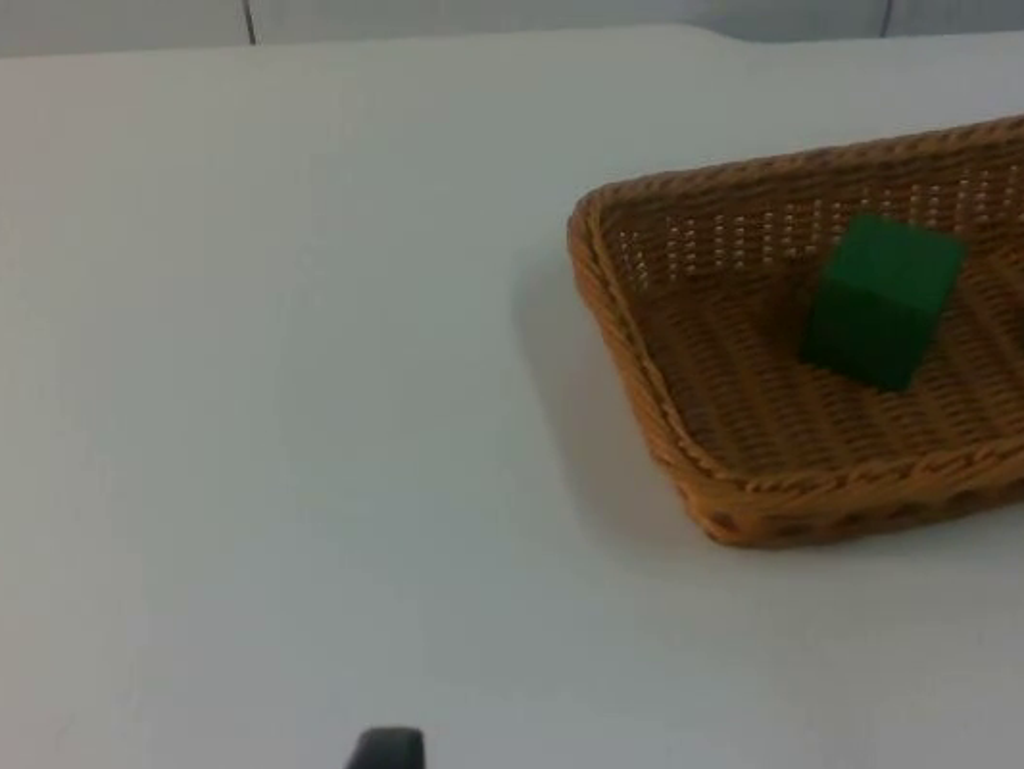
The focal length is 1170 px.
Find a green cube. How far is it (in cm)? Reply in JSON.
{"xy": [892, 273], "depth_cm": 49.4}
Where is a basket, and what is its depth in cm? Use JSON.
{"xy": [700, 264], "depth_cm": 55.5}
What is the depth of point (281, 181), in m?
0.65
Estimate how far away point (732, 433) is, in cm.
50.7
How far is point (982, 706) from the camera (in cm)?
43.6
